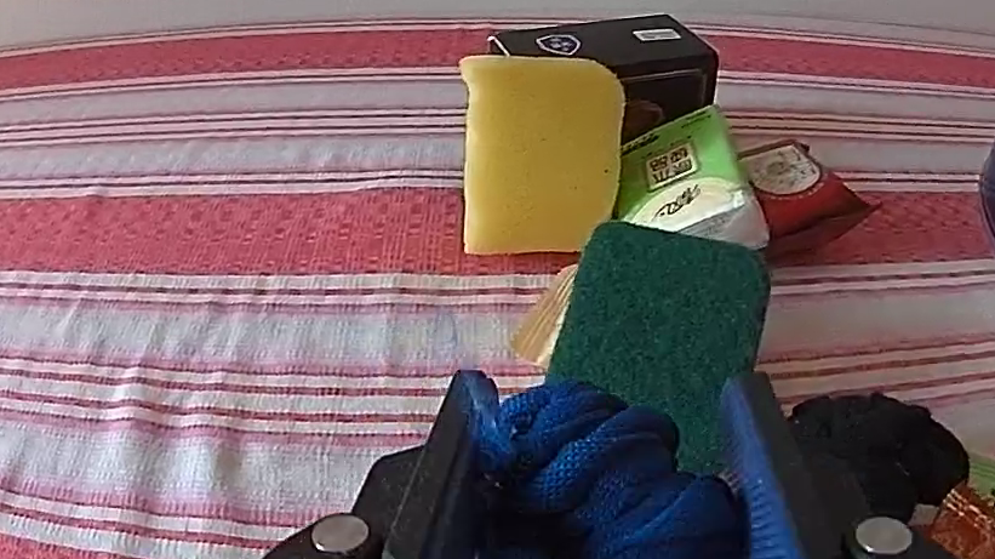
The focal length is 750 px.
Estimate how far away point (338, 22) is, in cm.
45.7
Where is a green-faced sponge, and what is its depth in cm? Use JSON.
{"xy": [664, 330], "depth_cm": 20.1}
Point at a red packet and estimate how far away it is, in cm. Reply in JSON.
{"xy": [991, 530], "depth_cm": 14.8}
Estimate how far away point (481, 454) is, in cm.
10.1
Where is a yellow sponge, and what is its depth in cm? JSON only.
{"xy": [537, 154], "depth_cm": 26.6}
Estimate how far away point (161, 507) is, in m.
0.186
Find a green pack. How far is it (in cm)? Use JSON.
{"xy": [682, 178], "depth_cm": 28.1}
